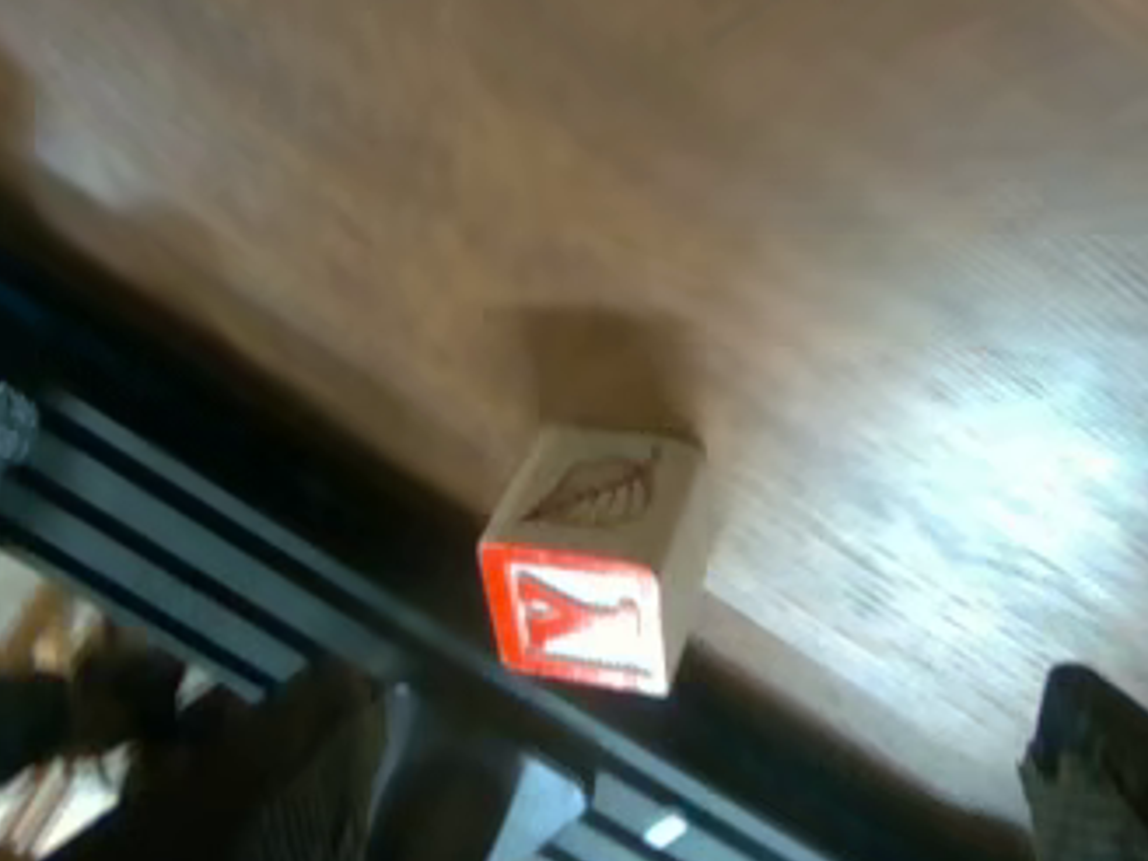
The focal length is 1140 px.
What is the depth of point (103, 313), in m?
0.214
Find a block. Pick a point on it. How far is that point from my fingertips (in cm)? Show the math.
Where the fingertips would meet: pixel (694, 718), depth: about 9.5 cm
Block: pixel (593, 544), depth: about 17.5 cm
Ahead = object depth - fingertip depth = 17.5 - 9.5 = 8.0 cm
Right of the fingertips: about -1.6 cm
Down from the fingertips: about 0.3 cm
Distance = sqrt(ahead^2 + right^2 + down^2) = sqrt(8.0^2 + (-1.6)^2 + 0.3^2) = 8.2 cm
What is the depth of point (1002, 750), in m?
0.217
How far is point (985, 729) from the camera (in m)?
0.215
